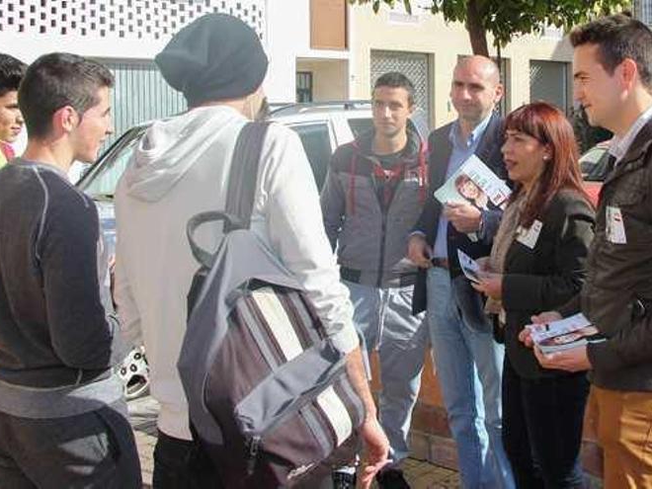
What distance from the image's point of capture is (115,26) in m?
17.0

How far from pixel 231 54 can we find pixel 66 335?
84 centimetres

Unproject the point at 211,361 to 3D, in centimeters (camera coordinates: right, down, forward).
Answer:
(-25, 25, 223)

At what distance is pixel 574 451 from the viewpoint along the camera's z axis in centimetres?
356

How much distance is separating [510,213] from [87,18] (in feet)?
45.6

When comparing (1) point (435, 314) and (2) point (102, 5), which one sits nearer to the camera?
(1) point (435, 314)

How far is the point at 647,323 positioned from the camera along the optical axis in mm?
2688

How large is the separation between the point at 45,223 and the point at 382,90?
2476 mm

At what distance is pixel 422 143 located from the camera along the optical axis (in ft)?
16.3

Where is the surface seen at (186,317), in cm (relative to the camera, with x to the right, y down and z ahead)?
(-34, 18, 253)

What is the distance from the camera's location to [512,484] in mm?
4279

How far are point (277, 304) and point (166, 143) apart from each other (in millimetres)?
509

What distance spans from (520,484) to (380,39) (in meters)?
19.6

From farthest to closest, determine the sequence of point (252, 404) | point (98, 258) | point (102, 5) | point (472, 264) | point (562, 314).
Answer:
point (102, 5), point (472, 264), point (562, 314), point (98, 258), point (252, 404)

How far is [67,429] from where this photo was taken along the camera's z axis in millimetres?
2767

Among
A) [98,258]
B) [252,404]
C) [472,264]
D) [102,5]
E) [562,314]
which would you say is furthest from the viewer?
[102,5]

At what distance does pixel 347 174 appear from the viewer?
4.88m

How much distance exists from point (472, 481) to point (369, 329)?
853 mm

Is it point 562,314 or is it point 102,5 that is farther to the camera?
point 102,5

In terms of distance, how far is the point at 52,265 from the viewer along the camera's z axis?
2.65 m

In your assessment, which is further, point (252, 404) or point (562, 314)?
point (562, 314)

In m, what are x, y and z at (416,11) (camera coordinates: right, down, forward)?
(2.03, -5.23, 23.20)

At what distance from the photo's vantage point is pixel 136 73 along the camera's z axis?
57.9 ft
